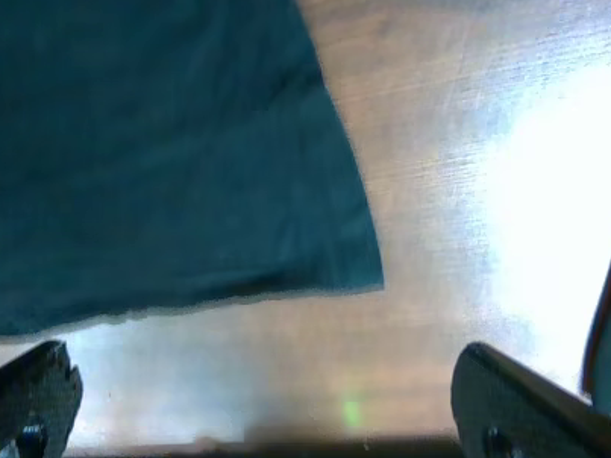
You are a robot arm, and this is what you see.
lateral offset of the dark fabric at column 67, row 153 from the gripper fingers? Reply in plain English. In the left-right direction, the dark fabric at column 67, row 153 is displaced from the claw by 115 mm to the left.
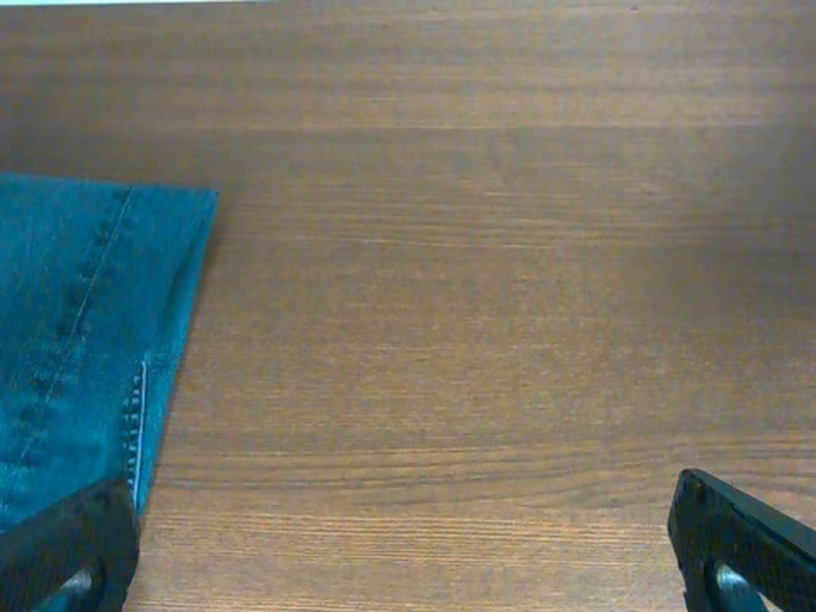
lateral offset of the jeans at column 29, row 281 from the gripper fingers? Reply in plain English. In the left-right direction, the jeans are displaced from the claw by 231 mm to the left.
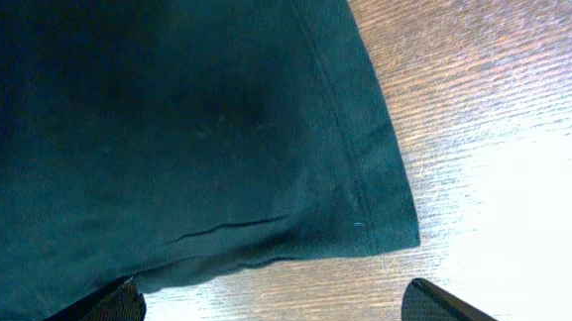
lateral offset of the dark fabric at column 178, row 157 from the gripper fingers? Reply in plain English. In the left-right direction, the dark fabric is displaced from the claw by 54 mm to the left.
